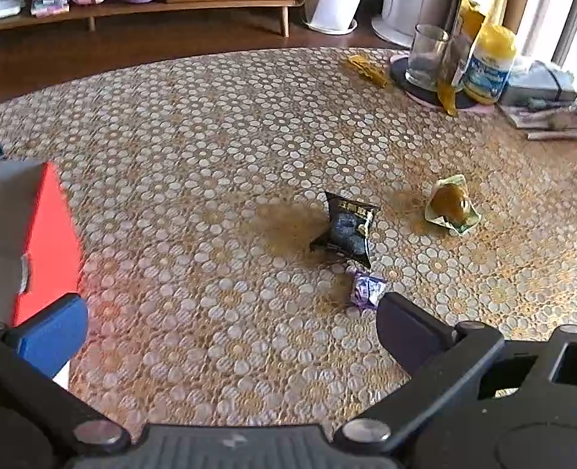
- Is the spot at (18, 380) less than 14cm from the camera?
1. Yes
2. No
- 1. Yes
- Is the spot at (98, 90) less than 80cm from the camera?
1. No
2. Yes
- 2. Yes
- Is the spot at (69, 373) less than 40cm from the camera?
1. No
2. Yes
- 2. Yes
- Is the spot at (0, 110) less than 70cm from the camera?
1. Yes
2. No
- 1. Yes
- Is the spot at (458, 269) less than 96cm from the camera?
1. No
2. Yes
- 2. Yes
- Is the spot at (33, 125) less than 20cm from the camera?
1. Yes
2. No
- 2. No
